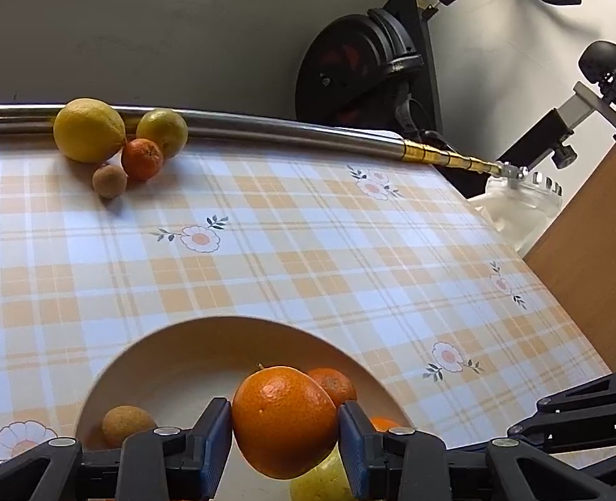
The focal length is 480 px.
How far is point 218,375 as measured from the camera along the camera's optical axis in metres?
0.269

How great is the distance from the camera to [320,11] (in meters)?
1.463

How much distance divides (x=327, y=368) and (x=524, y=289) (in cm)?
32.9

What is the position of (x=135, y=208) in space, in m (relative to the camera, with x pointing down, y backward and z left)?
(-0.035, -0.356, 0.134)

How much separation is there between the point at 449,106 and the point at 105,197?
4.134ft

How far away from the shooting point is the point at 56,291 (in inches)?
10.59

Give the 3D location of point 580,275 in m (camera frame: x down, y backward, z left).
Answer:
(0.024, -0.538, -0.348)

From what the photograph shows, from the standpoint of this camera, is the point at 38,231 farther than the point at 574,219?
No

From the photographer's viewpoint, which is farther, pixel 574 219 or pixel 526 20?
pixel 526 20

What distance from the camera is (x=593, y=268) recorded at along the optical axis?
20.62 inches

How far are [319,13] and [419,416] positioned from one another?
1.471 metres

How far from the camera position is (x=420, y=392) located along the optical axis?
33.1cm

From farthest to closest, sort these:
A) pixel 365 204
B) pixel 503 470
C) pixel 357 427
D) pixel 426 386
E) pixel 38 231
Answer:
pixel 365 204, pixel 426 386, pixel 38 231, pixel 357 427, pixel 503 470

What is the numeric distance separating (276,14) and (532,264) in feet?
3.891

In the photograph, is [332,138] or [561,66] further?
[561,66]

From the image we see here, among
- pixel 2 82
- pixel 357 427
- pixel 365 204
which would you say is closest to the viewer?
pixel 357 427

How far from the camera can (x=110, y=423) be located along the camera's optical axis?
0.198 m

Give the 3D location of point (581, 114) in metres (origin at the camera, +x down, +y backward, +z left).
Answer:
(-0.281, -0.811, -0.543)

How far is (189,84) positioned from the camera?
1.461 metres

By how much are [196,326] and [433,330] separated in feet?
0.699

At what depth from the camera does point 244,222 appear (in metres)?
0.396

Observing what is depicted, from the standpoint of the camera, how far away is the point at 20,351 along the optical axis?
9.01 inches

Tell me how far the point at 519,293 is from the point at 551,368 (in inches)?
4.09
